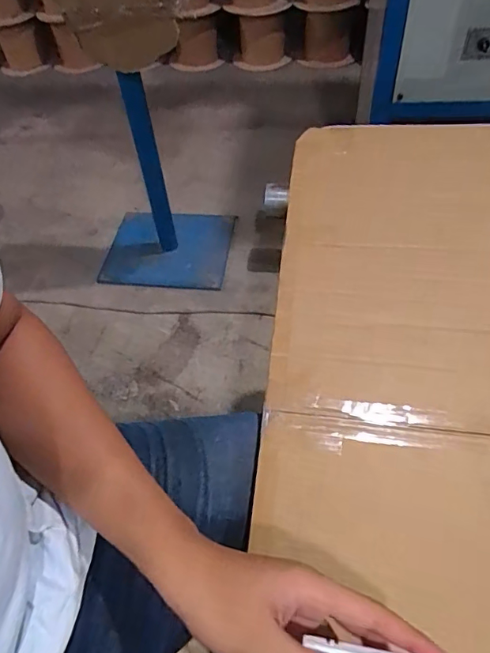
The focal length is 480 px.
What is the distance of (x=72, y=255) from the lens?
175.4 cm

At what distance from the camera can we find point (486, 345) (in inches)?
23.09

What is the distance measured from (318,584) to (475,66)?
1402 millimetres

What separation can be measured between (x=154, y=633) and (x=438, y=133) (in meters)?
0.847

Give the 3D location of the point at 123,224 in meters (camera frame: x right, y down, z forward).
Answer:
(-0.467, -0.396, 1.804)

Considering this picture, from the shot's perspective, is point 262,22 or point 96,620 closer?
point 96,620

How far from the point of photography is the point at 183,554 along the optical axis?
34.6 centimetres

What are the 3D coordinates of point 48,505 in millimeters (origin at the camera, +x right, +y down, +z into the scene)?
(-162, 145, 400)

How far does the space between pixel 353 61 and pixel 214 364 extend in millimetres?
2002

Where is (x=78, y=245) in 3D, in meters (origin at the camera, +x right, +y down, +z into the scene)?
(-0.636, -0.312, 1.792)

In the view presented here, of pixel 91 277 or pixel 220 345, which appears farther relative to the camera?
pixel 91 277

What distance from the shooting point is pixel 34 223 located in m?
1.950

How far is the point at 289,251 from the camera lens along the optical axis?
0.692 metres

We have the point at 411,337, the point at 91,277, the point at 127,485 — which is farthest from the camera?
the point at 91,277

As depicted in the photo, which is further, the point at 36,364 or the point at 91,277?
the point at 91,277

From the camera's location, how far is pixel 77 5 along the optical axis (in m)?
1.012

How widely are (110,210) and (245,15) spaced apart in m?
1.352

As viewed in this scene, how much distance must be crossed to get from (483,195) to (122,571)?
71.2cm

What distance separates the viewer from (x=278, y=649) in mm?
307

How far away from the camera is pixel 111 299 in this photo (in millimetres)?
1616

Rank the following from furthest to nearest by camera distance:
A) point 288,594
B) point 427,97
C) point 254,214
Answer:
point 254,214
point 427,97
point 288,594

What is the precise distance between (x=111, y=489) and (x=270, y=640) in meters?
0.146

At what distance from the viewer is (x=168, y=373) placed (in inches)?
56.55
